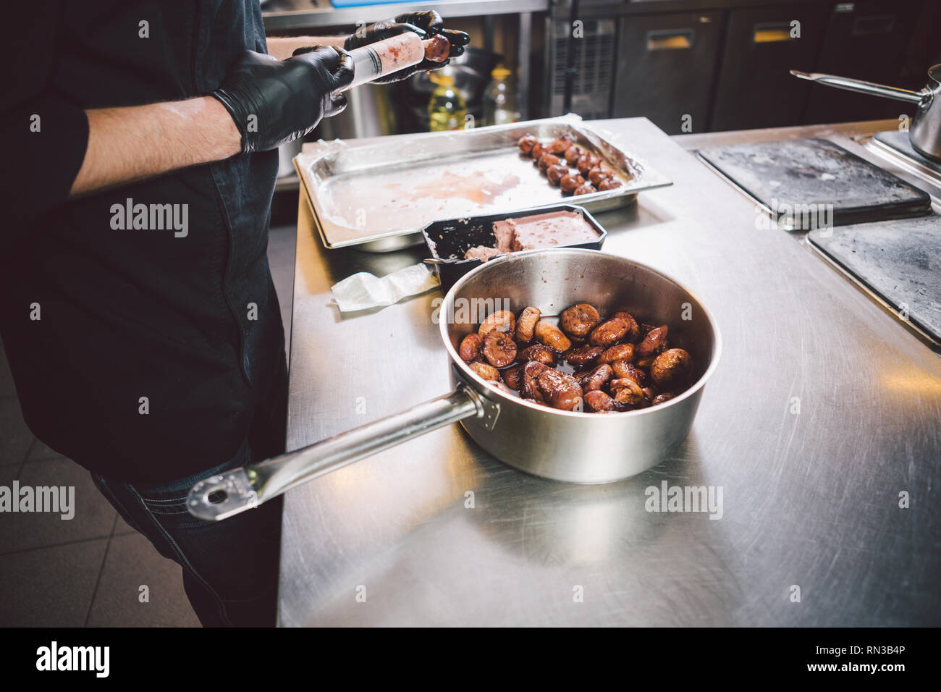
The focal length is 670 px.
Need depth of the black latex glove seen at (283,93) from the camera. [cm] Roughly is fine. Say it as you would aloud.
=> fifty-eight centimetres
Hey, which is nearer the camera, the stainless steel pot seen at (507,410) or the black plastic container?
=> the stainless steel pot
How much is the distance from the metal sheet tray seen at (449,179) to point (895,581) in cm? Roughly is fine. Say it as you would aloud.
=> sixty-nine centimetres
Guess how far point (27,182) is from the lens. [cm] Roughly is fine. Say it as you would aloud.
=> forty-five centimetres
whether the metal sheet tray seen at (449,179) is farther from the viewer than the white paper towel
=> yes
